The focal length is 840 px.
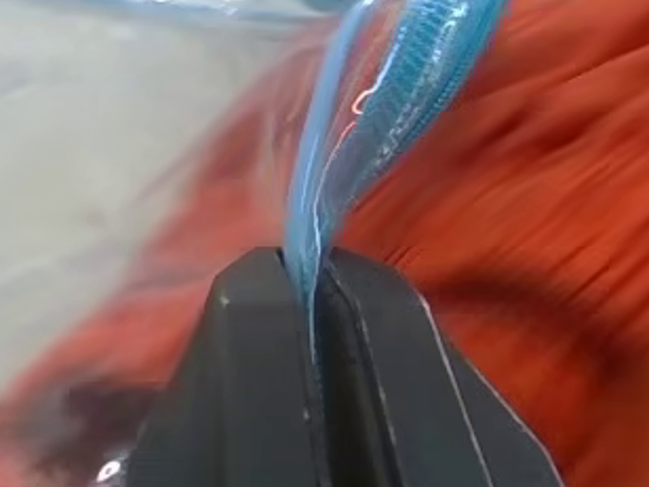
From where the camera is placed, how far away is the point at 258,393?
66 mm

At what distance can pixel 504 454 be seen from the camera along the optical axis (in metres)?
0.07

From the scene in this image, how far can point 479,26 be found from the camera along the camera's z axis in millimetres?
115

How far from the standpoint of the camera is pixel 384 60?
108mm

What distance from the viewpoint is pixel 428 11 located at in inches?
4.35

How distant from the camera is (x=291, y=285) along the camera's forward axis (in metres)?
0.08
